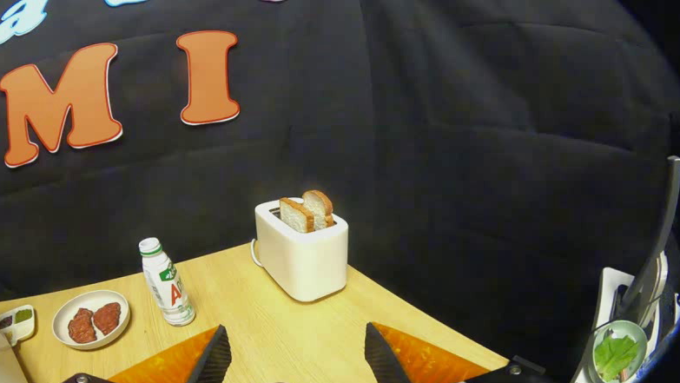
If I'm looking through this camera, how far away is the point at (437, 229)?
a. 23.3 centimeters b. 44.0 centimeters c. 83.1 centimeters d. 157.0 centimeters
c
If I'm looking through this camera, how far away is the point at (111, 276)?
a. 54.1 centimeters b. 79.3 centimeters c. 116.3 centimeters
a
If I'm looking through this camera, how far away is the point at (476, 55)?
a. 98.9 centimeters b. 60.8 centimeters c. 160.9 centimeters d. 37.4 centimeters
b
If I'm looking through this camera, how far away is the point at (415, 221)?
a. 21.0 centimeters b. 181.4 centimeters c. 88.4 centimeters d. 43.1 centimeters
c
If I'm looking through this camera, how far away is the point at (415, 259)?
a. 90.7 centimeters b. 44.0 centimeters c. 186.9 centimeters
a
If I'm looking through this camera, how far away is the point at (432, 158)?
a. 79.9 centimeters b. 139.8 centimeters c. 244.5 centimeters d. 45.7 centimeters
a
